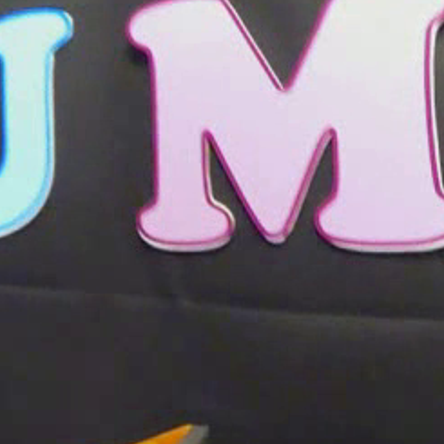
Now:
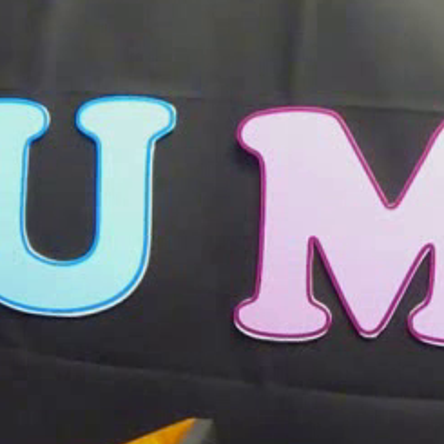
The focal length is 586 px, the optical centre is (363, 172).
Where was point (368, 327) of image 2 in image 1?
[274, 229]
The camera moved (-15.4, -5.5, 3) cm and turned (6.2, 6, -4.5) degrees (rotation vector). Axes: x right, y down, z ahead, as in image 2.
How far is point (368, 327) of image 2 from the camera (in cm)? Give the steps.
Match in image 1: (274, 229)
Lens distortion: too large to triangulate
Depth by eye ≈ 54.5 cm
